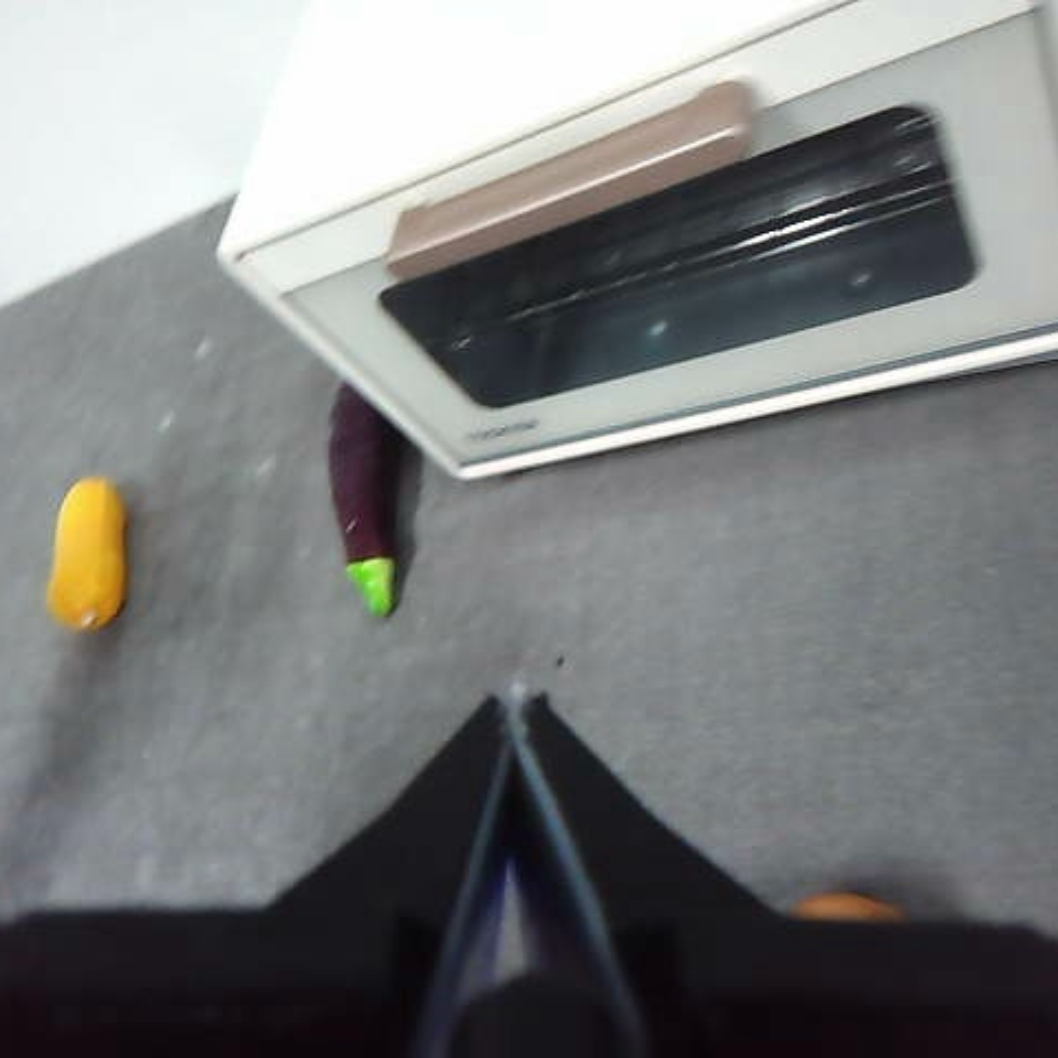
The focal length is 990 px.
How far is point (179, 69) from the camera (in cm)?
77.2
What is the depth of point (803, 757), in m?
0.380
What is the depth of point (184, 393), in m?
0.748
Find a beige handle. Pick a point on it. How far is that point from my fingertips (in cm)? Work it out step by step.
Where the fingertips would meet: at (521, 717), depth ≈ 13.4 cm
Beige handle: at (693, 137), depth ≈ 29.5 cm
Ahead = object depth - fingertip depth = 29.5 - 13.4 = 16.1 cm
Right of the fingertips ≈ 5.1 cm
Down from the fingertips ≈ -14.1 cm
Straight-line distance = sqrt(ahead^2 + right^2 + down^2) = sqrt(16.1^2 + 5.1^2 + (-14.1)^2) = 22.0 cm
